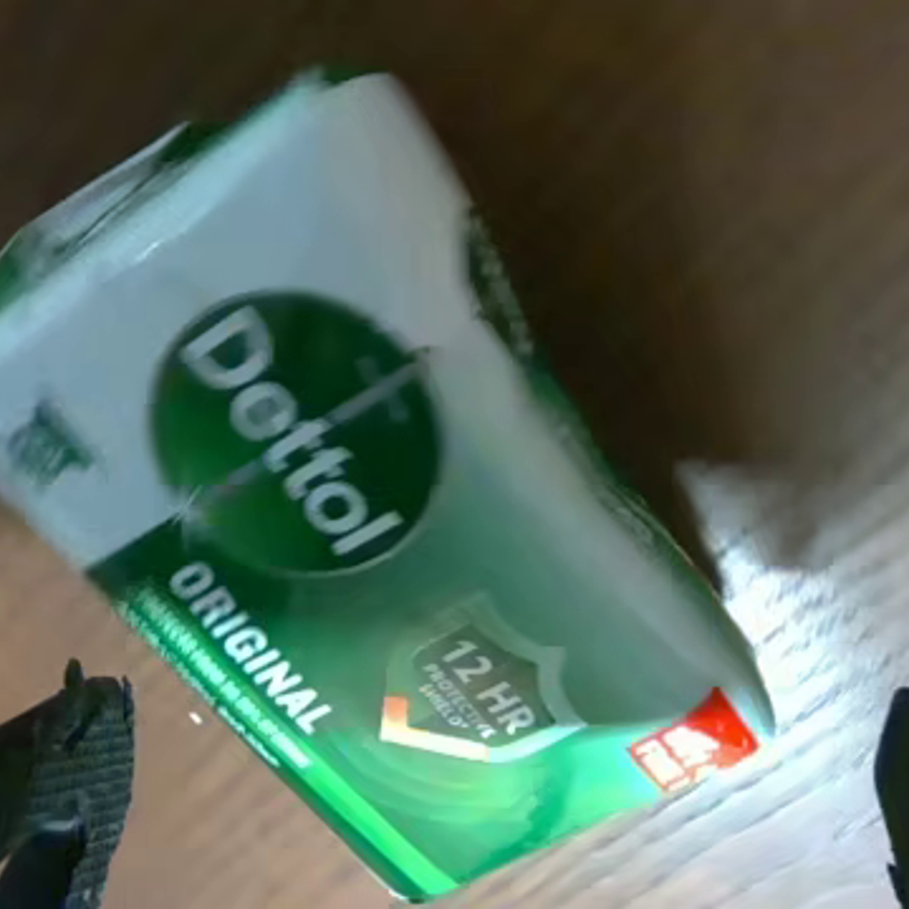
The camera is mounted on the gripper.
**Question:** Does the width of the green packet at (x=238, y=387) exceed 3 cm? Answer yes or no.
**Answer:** Yes

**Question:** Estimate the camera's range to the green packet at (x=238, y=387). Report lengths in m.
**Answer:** Around 0.073 m.

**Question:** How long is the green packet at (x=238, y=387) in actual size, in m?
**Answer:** Probably 0.087 m.

